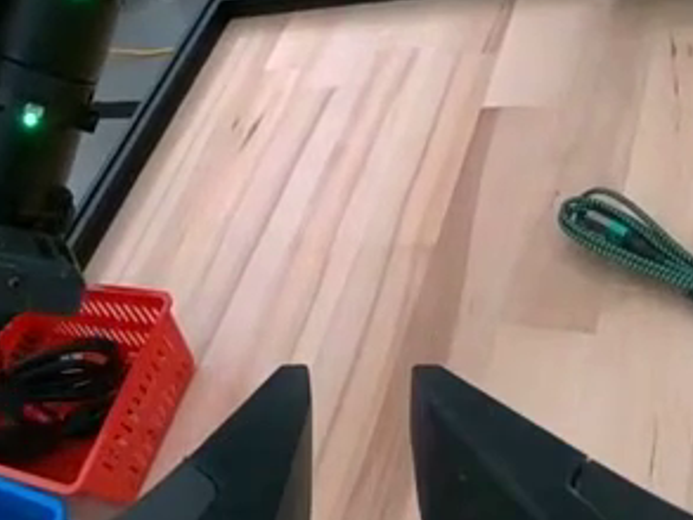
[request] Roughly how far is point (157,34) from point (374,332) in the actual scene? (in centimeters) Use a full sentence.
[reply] The estimated distance from point (374,332) to point (157,34) is 229.3 centimeters.
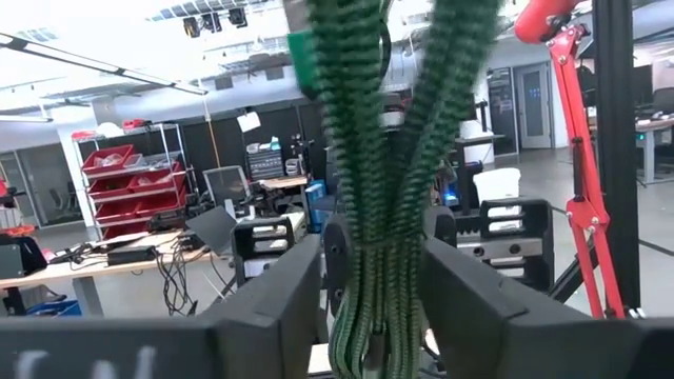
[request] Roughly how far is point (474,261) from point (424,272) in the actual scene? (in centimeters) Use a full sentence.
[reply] The estimated distance from point (424,272) to point (474,261) is 1.6 centimeters.
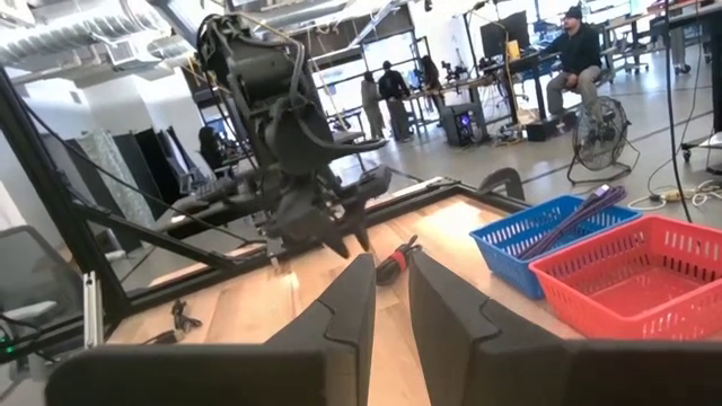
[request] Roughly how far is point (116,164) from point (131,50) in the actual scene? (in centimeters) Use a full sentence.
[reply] The estimated distance from point (131,50) to point (116,164) is 147.3 centimeters.
